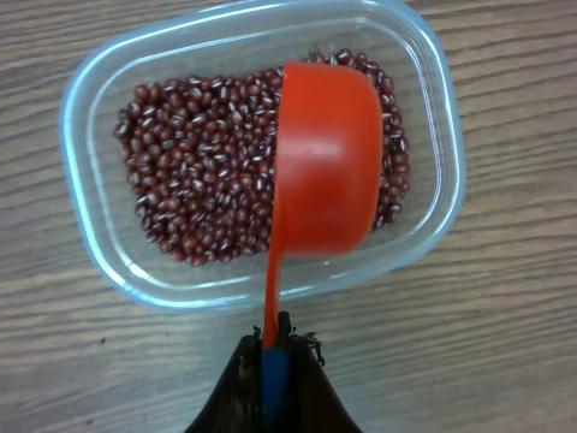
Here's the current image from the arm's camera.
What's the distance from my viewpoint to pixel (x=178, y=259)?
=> 192 millimetres
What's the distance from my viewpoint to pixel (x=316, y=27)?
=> 161 millimetres
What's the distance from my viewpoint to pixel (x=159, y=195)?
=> 188 millimetres
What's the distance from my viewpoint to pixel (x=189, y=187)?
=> 190 millimetres
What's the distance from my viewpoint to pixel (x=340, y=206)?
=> 107 millimetres
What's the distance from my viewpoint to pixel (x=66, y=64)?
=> 218 millimetres
